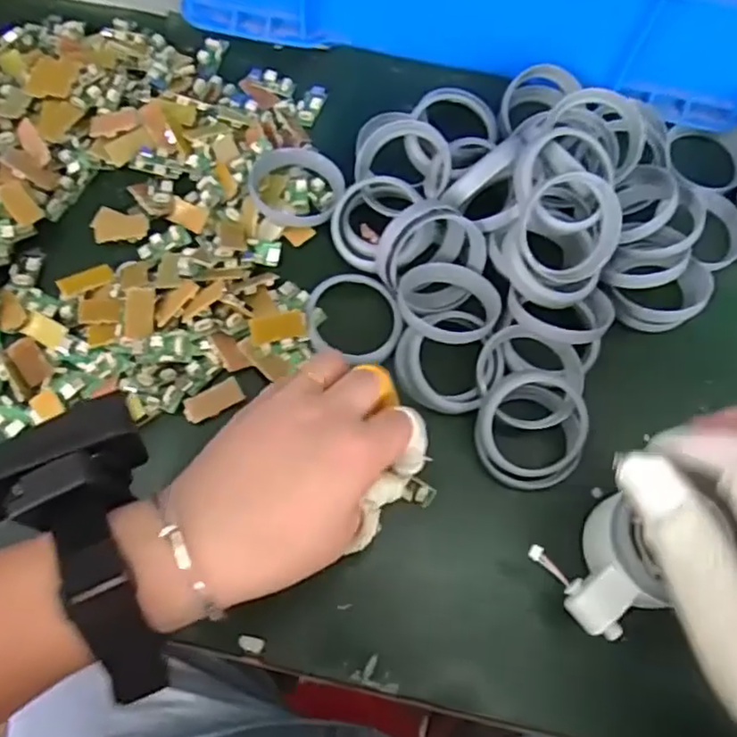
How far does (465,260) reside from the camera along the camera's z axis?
398 mm

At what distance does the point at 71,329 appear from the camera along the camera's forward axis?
1.227 ft

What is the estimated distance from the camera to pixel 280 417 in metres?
0.279

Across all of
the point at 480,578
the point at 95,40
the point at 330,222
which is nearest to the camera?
the point at 480,578

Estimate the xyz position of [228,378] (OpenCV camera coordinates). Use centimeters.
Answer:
(-7.9, 0.6, 35.8)

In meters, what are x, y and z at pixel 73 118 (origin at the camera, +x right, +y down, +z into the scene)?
(-0.197, -0.167, 0.422)

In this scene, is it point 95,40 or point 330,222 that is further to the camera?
point 95,40

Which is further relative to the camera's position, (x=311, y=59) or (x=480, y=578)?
(x=311, y=59)

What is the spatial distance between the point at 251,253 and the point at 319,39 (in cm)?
18.9

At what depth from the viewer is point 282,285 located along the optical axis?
38.1 cm

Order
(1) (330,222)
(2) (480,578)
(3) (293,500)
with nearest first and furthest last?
(3) (293,500) < (2) (480,578) < (1) (330,222)

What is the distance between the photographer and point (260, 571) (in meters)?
0.255

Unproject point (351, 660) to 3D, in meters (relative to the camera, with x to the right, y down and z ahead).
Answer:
(-0.008, 0.147, 0.317)

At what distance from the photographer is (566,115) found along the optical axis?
1.298 ft

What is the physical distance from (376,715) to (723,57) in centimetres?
66.4

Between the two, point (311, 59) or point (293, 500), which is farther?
point (311, 59)

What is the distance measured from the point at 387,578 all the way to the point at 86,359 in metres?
0.212

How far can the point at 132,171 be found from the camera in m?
0.425

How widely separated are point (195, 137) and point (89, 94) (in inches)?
3.11

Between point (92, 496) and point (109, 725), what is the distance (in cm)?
27.9

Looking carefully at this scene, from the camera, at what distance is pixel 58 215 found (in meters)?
0.418

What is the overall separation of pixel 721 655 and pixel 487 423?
14.7cm

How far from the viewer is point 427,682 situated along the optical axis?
31.9cm
